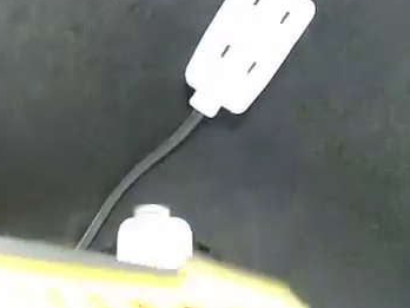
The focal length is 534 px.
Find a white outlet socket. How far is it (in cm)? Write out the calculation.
Location: (249, 39)
Edge pixels: (211, 25), (277, 70)
Size in the image = sqrt((277 - 211)**2 + (70 - 25)**2) = 80 px
Physical size ~ 3.3 cm
Depth = focal length * physical size / size in the image = 534 * 3.3 / 80 = 22.0 cm
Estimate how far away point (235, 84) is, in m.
0.224
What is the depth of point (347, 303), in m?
0.262
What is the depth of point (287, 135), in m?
0.235
